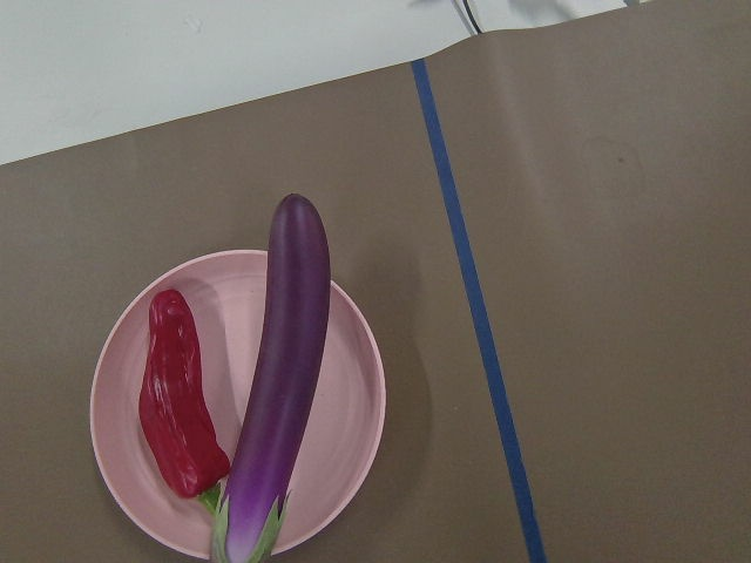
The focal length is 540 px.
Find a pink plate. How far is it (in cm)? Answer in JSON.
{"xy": [223, 284], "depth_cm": 39.1}
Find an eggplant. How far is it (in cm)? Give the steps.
Location: (249, 519)
Endpoints: (253, 378), (314, 389)
Span in the image = sqrt((314 - 253)^2 + (389 - 378)^2) = 62 px
Physical span: about 3.7 cm
Distance from the camera = focal length * physical span / span in the image = 540 * 3.7 / 62 = 32.2 cm
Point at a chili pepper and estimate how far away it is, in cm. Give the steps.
Location: (176, 421)
Endpoints: (150, 304), (198, 498)
Span in the image = sqrt((198 - 150)^2 + (498 - 304)^2) = 200 px
Physical span: about 13.1 cm
Distance from the camera = focal length * physical span / span in the image = 540 * 13.1 / 200 = 35.4 cm
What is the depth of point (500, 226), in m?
0.384
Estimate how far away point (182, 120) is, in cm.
43.6
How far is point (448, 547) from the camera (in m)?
0.347
